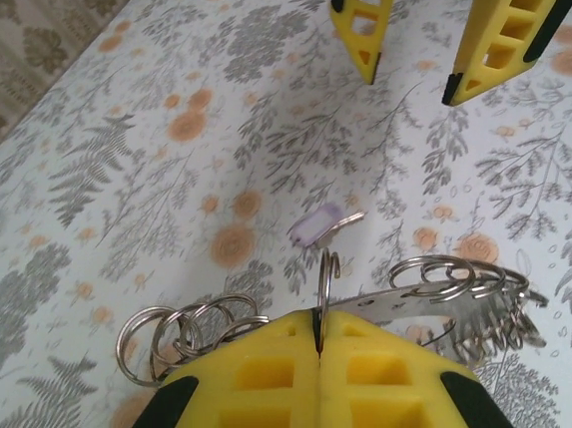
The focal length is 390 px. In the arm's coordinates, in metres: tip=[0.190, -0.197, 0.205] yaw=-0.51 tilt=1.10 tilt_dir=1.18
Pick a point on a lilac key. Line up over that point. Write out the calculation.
Lilac key: pixel (315, 225)
Going straight down, the gripper lands at: (392, 415)
Offset right in the image ~ -0.045 m
Offset up in the image ~ 0.141 m
Image right, in the arm's axes = (cos(yaw), sin(yaw)) = (cos(-0.51), sin(-0.51)) = (0.873, -0.488)
Image up, in the arm's axes = (-sin(yaw), cos(yaw)) = (0.488, 0.873)
Move = offset right * image right + offset up * image up = -0.045 * (0.873, -0.488) + 0.141 * (0.488, 0.873) = (0.030, 0.145) m
Goal = tip + move = (0.190, -0.197) + (0.030, 0.145) = (0.220, -0.052) m
Length of the move = sqrt(0.030**2 + 0.145**2) = 0.148 m
Lined up to begin with (within 0.02 m)? 0.148 >= 0.02, so no
